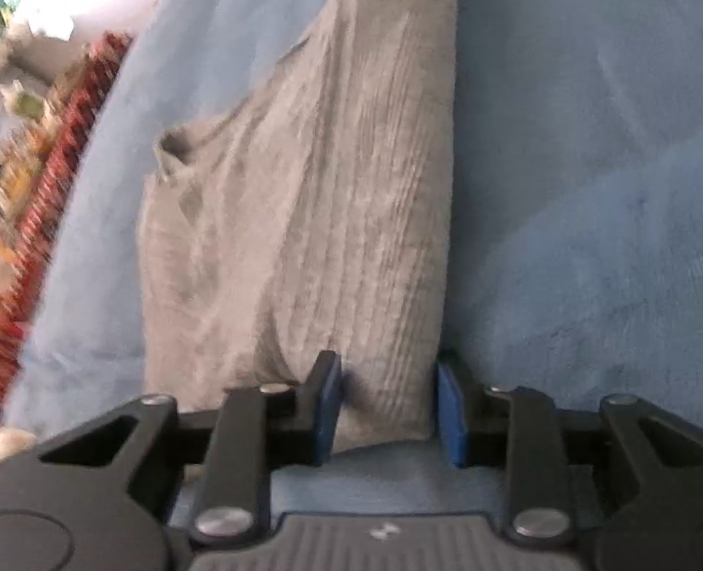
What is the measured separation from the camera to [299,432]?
0.087 metres

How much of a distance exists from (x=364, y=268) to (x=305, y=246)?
0.023m

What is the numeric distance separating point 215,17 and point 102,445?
0.477 m

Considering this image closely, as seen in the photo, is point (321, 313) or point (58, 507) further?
point (321, 313)

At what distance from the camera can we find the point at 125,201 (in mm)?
372

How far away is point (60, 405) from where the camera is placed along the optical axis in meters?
0.330

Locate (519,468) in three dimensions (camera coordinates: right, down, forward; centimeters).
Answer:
(2.3, 2.5, 6.8)

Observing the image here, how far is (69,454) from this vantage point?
0.074 metres

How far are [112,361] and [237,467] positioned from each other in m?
0.262

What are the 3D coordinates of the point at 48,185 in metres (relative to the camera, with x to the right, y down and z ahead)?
(-0.777, -0.236, 1.207)

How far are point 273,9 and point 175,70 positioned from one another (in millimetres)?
132

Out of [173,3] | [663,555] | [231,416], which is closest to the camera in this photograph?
[663,555]

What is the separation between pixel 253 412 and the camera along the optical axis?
8.5cm

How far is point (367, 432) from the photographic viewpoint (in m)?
0.125

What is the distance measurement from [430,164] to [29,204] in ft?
4.711

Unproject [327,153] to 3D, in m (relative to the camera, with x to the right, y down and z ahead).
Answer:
(-0.007, -0.037, 0.148)

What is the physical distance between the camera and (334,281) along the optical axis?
0.137 meters

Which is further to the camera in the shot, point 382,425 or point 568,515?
point 382,425

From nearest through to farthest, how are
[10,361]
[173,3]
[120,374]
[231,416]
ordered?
[231,416], [120,374], [173,3], [10,361]

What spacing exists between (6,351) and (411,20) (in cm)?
130.2

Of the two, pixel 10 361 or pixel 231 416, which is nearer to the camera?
pixel 231 416

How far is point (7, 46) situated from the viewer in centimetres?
206.9

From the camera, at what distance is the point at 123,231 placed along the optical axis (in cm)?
35.4
